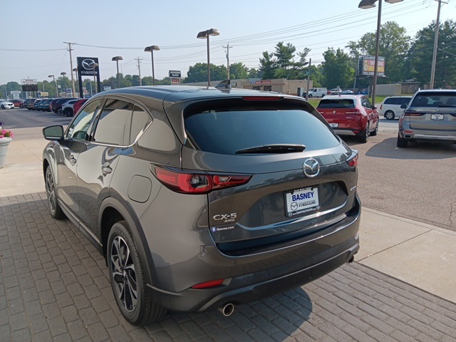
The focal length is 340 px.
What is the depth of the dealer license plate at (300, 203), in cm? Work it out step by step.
Edges: (285, 204), (318, 197)
True size ~ 20.8 cm
Apparent size = sqrt((318 - 285)**2 + (204 - 197)**2) = 34 px
Depth = focal length * true size / apparent size = 340 * 20.8 / 34 = 208.0 cm
